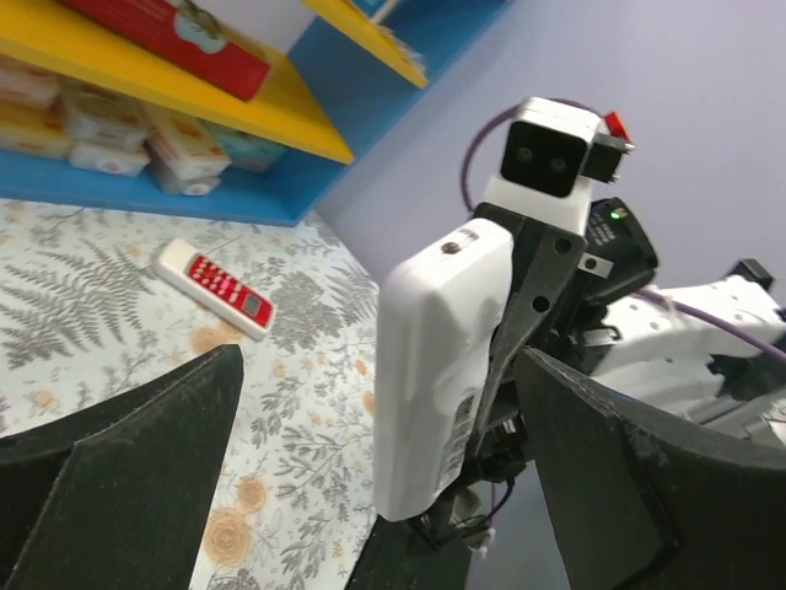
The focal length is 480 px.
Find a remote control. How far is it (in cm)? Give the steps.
Position in the image: (187, 269)
Edges: (162, 251), (269, 327)
Size in the image = sqrt((269 - 162)**2 + (327 - 251)**2) = 131 px
Physical size ~ 12.9 cm
Distance from the camera = focal length * physical size / size in the image = 480 * 12.9 / 131 = 47.3 cm
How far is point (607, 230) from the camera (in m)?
0.308
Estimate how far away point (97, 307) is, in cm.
39.6
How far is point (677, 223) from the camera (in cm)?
66.8
